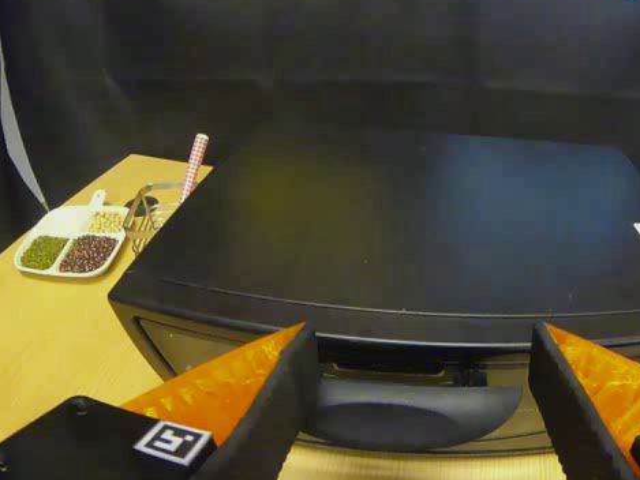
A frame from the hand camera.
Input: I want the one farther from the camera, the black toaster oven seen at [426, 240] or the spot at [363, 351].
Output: The black toaster oven seen at [426, 240].
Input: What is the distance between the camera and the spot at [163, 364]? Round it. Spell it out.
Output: Nine inches.
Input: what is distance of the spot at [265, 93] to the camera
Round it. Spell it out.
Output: Twenty-four inches.
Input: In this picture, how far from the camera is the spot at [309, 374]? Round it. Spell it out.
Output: Six inches.
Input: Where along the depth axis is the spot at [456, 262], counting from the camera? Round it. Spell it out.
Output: Eight inches.
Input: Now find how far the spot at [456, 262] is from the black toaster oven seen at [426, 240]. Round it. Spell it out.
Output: One inch.
